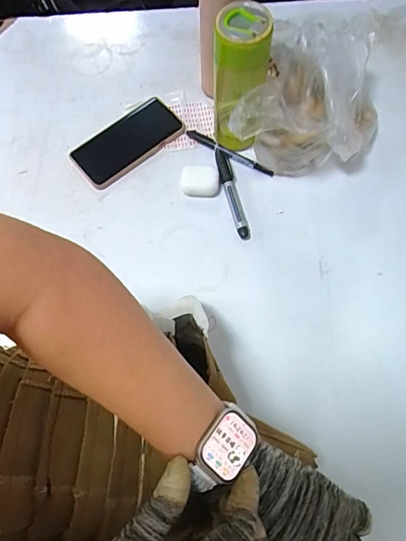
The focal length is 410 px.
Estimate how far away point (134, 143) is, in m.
0.610
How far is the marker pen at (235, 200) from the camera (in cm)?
56.9
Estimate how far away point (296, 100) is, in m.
0.497
